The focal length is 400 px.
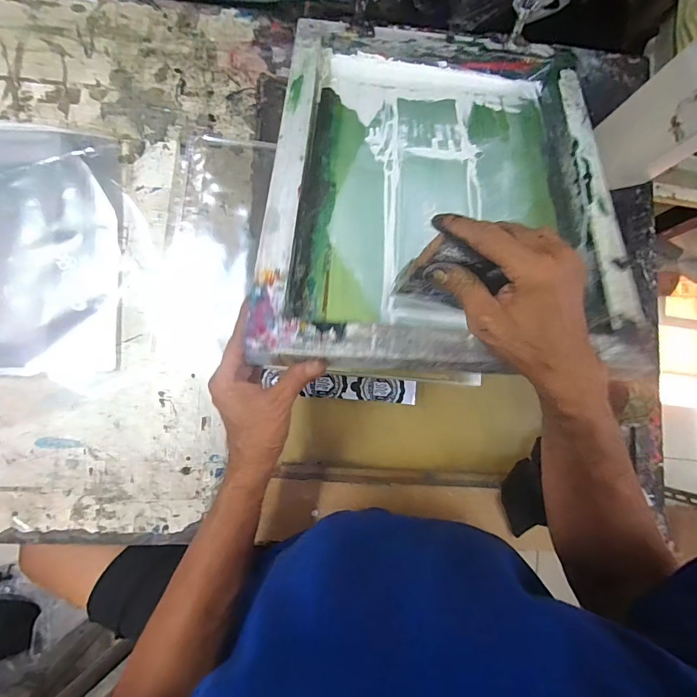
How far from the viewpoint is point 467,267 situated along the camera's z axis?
0.980 ft

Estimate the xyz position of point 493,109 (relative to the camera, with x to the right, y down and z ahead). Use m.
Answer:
(0.191, -0.315, 0.528)

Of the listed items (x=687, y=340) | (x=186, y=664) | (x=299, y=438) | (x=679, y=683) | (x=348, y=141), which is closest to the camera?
(x=679, y=683)

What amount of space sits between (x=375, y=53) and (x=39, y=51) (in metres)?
0.437

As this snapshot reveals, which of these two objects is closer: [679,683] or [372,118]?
[679,683]

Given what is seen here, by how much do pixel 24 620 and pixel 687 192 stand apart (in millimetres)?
1744

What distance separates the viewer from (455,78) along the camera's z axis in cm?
53.8

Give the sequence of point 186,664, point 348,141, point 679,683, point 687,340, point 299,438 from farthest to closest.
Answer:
point 687,340
point 299,438
point 348,141
point 186,664
point 679,683

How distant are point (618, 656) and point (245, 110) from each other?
0.644 metres

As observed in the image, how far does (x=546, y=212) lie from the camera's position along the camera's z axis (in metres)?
0.462

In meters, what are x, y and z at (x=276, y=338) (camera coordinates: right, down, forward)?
(-0.061, -0.008, 0.338)

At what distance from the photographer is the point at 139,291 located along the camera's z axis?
20.11 inches

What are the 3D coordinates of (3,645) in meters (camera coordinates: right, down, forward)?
(-0.891, 0.768, 1.035)

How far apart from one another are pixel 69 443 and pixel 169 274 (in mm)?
239

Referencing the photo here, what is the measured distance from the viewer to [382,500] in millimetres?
510

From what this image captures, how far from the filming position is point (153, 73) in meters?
0.531

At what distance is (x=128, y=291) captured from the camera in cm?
50.9

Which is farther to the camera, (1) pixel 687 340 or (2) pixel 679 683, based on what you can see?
(1) pixel 687 340

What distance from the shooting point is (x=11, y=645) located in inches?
40.95

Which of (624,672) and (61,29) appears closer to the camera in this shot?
(624,672)

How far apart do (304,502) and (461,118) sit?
0.530m

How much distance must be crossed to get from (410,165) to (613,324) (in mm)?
281

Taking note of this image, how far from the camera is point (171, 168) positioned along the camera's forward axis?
1.726ft
